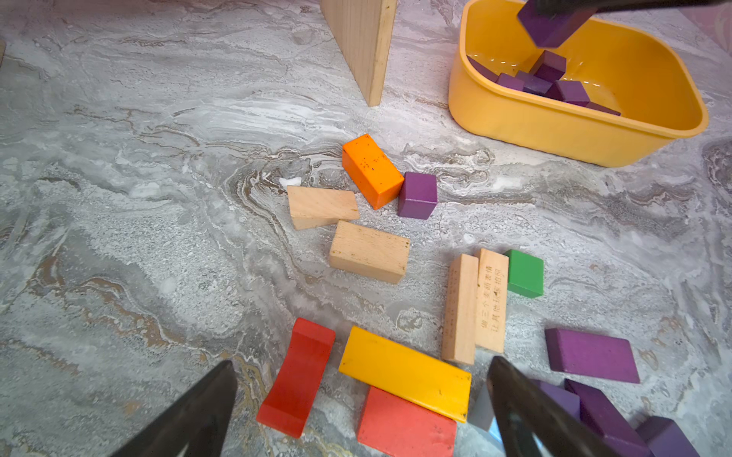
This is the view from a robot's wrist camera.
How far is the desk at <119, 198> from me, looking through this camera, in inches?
9.0 inches.

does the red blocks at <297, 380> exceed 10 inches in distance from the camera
No.

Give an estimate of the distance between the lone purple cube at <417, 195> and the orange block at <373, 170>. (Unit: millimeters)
45 millimeters.

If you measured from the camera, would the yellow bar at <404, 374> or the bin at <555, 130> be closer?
The yellow bar.

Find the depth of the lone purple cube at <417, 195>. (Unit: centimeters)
22.2 centimeters.

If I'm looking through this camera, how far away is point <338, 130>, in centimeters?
28.4 centimeters.

